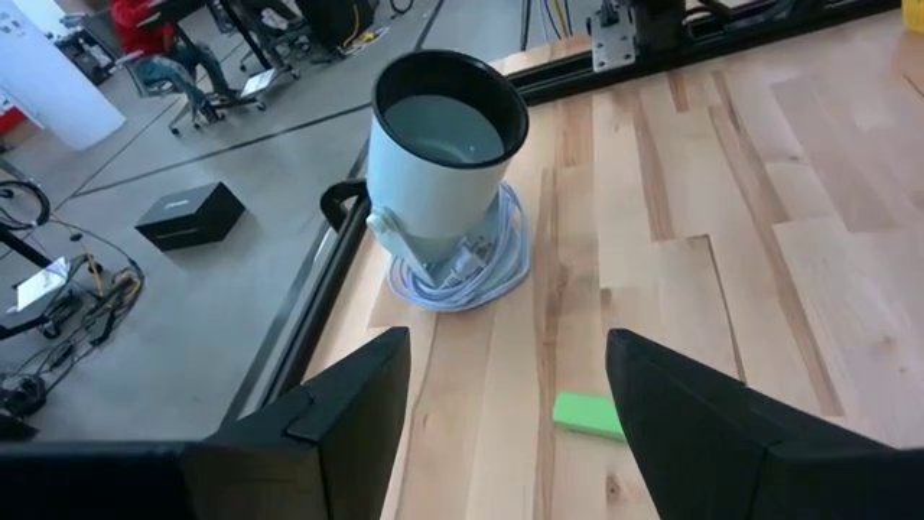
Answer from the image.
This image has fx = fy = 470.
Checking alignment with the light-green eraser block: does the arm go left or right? Right
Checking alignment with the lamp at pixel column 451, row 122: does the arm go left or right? Left
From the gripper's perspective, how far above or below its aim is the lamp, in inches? Up: 1.3 in
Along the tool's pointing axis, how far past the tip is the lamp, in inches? 12.4 in
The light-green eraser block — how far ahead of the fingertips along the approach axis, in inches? 6.3 in
